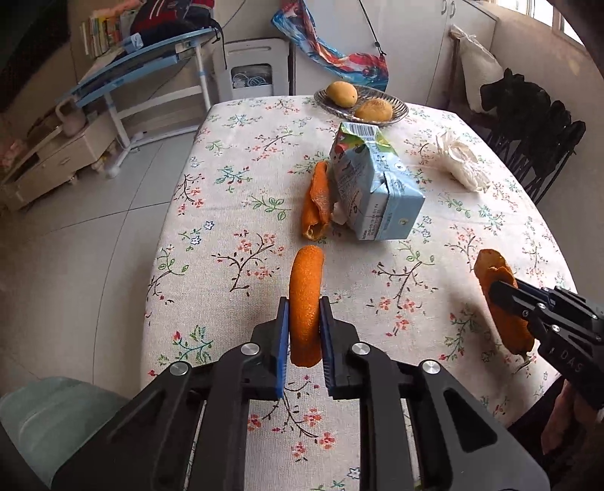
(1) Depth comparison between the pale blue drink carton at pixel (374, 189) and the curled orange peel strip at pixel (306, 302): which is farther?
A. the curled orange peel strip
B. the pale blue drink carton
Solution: B.
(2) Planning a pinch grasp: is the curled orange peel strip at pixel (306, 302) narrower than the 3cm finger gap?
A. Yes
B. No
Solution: A.
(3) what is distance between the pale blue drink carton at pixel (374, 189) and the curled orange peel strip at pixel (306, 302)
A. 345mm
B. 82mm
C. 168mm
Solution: B.
